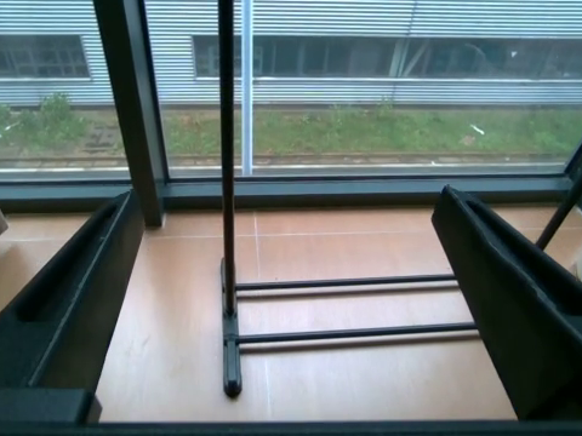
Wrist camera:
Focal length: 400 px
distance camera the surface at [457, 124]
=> 1.462 metres.
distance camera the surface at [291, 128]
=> 1.391 metres.
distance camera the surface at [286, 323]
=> 0.979 metres.
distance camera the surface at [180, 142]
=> 1.365 metres.
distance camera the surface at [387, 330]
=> 0.967 metres.
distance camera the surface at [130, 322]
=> 0.933 metres.
